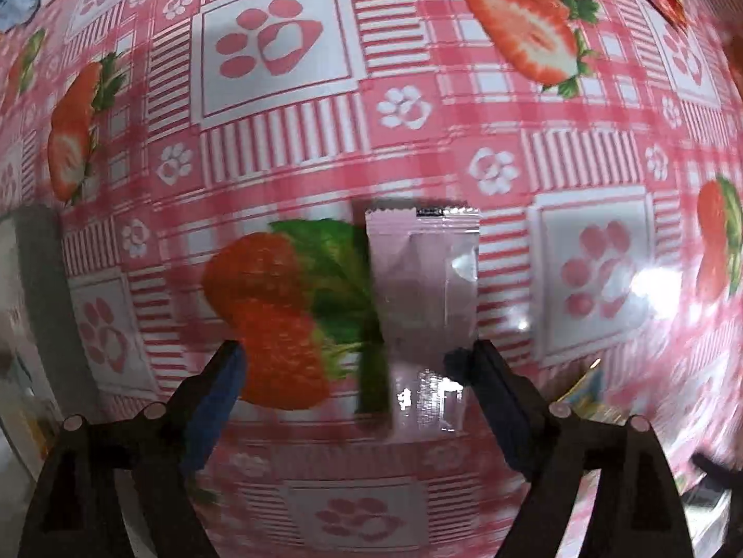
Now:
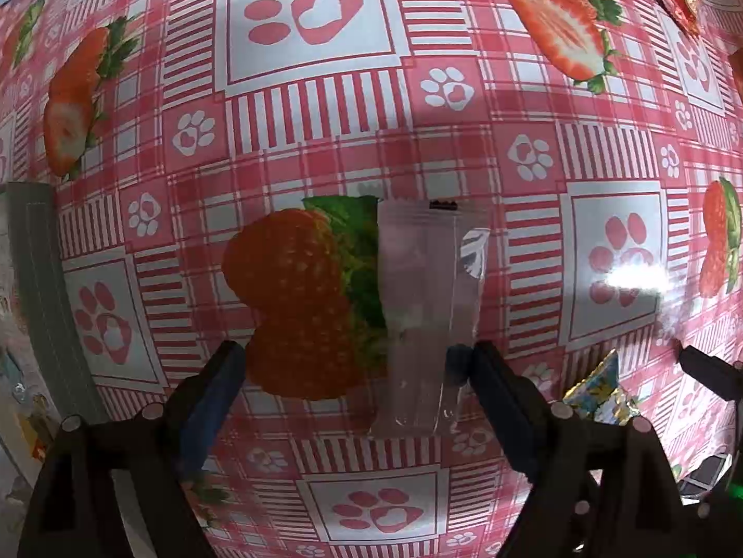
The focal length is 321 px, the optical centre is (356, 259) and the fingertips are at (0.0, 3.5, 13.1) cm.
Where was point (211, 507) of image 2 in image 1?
[203, 509]
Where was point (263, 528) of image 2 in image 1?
[252, 531]
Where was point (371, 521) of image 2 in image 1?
[352, 528]
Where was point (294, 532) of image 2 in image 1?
[281, 536]
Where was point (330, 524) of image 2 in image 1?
[313, 529]
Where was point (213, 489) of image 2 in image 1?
[204, 491]
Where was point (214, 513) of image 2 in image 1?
[206, 514]
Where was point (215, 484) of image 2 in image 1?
[206, 486]
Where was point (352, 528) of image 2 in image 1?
[335, 534]
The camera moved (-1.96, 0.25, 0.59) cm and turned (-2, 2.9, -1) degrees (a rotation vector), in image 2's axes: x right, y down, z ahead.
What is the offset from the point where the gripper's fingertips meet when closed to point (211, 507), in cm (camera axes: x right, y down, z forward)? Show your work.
Match in image 1: (203, 509)
Lens distortion: too large to triangulate
Depth ≈ 14.2 cm
Right of the camera ≈ -9.2 cm
Down from the camera ≈ 15.7 cm
From the fingertips = (right, down, depth) - fingertips = (-9.2, 15.7, 14.2) - (0.0, 3.5, 13.1) = (-9.2, 12.2, 1.1) cm
Is that point where the fingertips would close? no
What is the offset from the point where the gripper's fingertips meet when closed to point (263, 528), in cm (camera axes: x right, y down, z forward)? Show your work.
Match in image 1: (252, 531)
Lens distortion: too large to triangulate
Depth ≈ 14.3 cm
Right of the camera ≈ -5.9 cm
Down from the camera ≈ 17.0 cm
From the fingertips = (right, down, depth) - fingertips = (-5.9, 17.0, 14.3) - (0.0, 3.5, 13.1) = (-5.9, 13.5, 1.2) cm
Is that point where the fingertips would close? no
